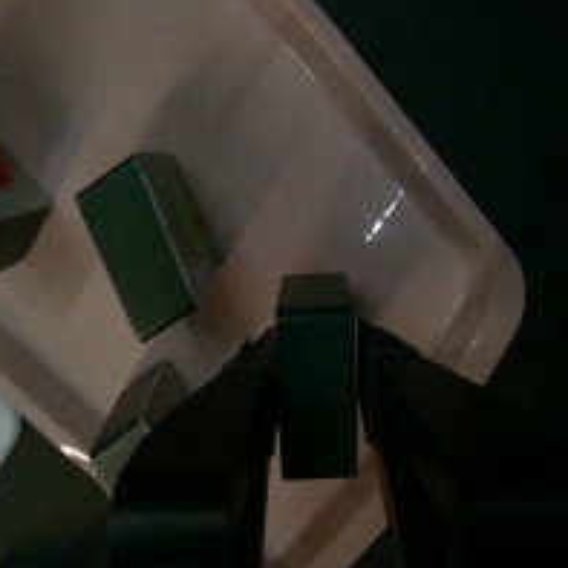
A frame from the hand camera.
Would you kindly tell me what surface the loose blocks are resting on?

A pale, pinkish tray

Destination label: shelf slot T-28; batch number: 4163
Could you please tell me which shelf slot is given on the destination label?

T-28

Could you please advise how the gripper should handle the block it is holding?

Keep a steady, gentle grip on its opposite sides and lift it straight up before moving it across.

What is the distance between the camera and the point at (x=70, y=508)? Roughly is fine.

183 mm

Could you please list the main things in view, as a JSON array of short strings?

["pale pinkish tray", "green box-shaped block held in the gripper", "green block with a lighter side", "greyish block near the tray's edge", "partly visible block with a red mark", "dark gripper fingers"]

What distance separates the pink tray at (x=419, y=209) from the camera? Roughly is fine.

161 mm

